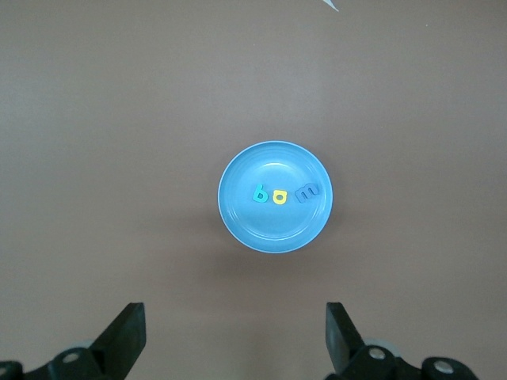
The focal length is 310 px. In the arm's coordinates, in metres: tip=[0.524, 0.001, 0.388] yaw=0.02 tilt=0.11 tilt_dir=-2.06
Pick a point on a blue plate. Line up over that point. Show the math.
Blue plate: pixel (275, 190)
Where the gripper would land: (262, 188)
Offset right in the image: about 0.024 m
Offset up in the image: about -0.004 m
Image right, in the arm's axes = (cos(yaw), sin(yaw)) = (cos(0.02), sin(0.02)) = (1.000, 0.020)
Image up, in the arm's axes = (-sin(yaw), cos(yaw)) = (-0.020, 1.000)
Move = offset right * image right + offset up * image up = 0.024 * (1.000, 0.020) + (-0.004) * (-0.020, 1.000) = (0.024, -0.004) m
Goal = tip + move = (0.524, 0.001) + (0.024, -0.004) = (0.548, -0.003) m
Length of the move = sqrt(0.024^2 + (-0.004)^2) = 0.024 m
Lined up before moving (within 0.02 m)? 0.024 >= 0.02, so no
